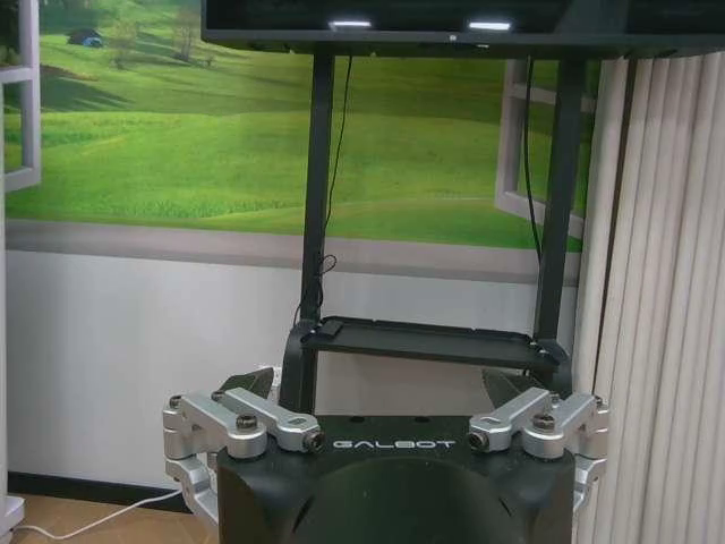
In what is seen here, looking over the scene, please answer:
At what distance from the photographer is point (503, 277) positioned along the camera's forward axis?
1.073m

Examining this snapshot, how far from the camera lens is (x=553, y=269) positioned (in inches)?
36.41

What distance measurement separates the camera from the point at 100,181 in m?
1.131

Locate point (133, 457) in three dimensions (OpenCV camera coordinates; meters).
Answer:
(-0.608, 0.495, 1.204)

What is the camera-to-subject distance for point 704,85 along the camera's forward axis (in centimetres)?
86.5

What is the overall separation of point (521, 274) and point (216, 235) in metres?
0.759

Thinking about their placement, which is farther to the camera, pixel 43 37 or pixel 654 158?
pixel 43 37

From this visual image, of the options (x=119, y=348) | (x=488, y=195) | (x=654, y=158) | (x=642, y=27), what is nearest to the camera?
(x=642, y=27)

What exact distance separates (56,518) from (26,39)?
4.024 feet

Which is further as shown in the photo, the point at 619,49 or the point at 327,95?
the point at 327,95

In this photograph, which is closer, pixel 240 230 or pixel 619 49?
pixel 619 49

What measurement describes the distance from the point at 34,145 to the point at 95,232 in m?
0.270

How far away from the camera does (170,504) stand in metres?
1.195

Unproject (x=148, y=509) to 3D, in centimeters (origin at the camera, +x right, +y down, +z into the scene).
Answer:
(-56.2, 63.4, 119.6)

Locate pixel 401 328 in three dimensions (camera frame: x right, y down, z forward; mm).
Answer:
(101, 116, 993)

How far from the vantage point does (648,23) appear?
2.472 ft

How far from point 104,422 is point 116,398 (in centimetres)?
7.8

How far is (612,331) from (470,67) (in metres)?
0.670

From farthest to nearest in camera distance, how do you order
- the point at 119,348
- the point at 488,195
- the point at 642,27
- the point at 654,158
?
1. the point at 119,348
2. the point at 488,195
3. the point at 654,158
4. the point at 642,27

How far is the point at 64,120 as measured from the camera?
1.122m

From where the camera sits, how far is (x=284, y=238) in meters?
1.106

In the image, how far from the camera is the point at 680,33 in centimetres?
75.0

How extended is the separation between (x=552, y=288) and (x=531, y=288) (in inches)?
5.58
